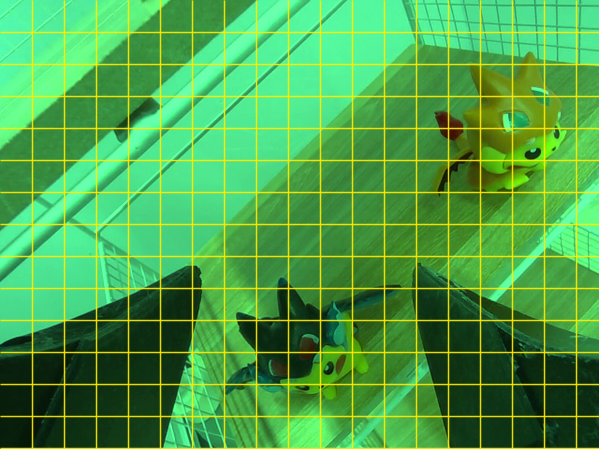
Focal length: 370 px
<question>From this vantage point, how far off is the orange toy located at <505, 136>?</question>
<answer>Close to 17.2 cm.</answer>
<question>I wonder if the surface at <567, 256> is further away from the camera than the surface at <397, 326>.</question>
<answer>Yes</answer>
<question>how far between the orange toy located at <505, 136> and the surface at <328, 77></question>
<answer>I'd say 39.0 cm.</answer>
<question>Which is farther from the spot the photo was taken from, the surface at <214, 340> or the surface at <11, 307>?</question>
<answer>I'd go with the surface at <11, 307>.</answer>
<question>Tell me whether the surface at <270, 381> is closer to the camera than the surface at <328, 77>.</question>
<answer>Yes</answer>
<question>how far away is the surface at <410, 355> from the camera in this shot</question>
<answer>Estimated at 17.9 cm.</answer>
